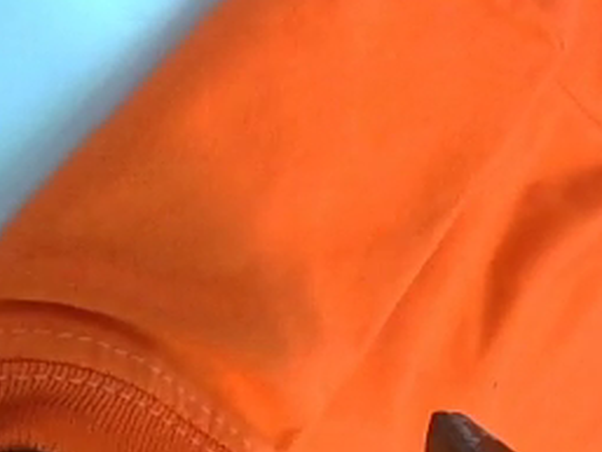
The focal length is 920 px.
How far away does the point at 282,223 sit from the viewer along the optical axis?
0.512 ft

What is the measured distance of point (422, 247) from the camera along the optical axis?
7.35 inches

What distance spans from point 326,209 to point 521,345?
0.109m

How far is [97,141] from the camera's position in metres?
0.138

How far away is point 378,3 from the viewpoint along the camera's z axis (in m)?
0.164

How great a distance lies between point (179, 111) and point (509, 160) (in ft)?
0.353

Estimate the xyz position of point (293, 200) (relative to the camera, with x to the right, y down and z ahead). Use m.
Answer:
(-0.001, -0.004, 0.158)

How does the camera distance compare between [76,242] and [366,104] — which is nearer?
[76,242]

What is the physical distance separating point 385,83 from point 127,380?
7.6cm

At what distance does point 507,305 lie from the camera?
0.777ft

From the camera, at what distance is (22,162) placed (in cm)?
13.2

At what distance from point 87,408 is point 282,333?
39mm

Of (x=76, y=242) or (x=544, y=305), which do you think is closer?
(x=76, y=242)

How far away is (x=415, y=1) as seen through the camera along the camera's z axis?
0.171m

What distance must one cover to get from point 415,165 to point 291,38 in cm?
4.3

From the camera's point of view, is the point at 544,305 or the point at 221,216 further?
the point at 544,305

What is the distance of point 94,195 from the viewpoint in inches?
5.31

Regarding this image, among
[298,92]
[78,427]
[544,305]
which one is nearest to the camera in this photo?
[78,427]

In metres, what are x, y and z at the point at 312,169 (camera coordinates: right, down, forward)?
(0.002, -0.009, 0.161)

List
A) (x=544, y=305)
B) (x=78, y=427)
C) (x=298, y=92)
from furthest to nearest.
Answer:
1. (x=544, y=305)
2. (x=298, y=92)
3. (x=78, y=427)

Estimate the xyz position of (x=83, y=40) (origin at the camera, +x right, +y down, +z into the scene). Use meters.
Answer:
(-0.032, -0.027, 0.135)

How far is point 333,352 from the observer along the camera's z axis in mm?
166

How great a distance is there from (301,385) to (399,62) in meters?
0.062
